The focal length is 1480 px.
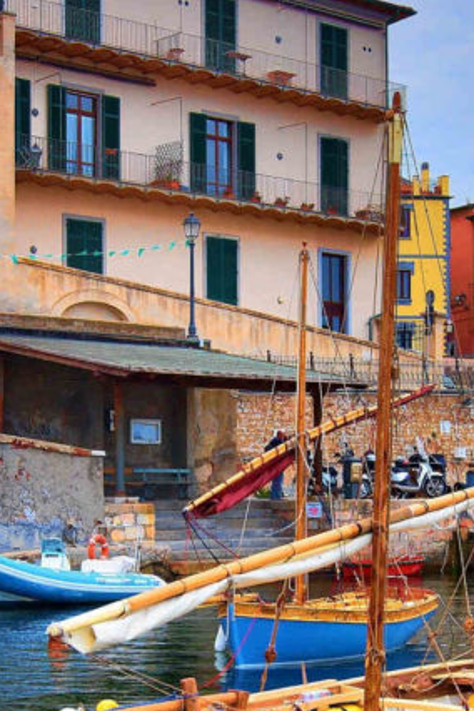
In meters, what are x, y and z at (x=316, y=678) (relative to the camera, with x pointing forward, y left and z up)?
(21.54, -1.17, -4.73)

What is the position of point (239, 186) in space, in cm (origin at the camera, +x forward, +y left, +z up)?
(4639, -6, 522)

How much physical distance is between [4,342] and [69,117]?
32.6ft

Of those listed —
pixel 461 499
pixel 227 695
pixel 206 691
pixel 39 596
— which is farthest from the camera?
pixel 39 596

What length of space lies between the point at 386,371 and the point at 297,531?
8.10 metres

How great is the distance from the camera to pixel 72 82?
42551 mm

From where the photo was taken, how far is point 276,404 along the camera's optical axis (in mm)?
40843

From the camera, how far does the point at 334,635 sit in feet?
71.1

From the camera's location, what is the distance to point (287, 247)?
4788cm

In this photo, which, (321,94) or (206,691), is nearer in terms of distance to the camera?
(206,691)

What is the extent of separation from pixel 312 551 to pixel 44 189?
28.6 metres

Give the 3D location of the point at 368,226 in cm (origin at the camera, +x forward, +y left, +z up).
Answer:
(4933, -427, 421)

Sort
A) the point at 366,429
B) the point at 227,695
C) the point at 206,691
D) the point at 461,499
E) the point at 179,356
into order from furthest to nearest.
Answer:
the point at 366,429
the point at 179,356
the point at 206,691
the point at 461,499
the point at 227,695

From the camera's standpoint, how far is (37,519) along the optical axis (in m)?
31.6

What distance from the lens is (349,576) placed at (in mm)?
32915

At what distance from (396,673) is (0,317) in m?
22.7

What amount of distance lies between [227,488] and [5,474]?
9.32 metres

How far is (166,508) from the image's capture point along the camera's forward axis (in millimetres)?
35610

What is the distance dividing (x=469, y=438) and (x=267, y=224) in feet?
30.2

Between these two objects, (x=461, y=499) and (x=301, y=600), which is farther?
(x=301, y=600)

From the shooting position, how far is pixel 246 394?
133ft

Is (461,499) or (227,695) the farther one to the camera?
(461,499)

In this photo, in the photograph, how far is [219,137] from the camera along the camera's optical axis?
46.4 metres
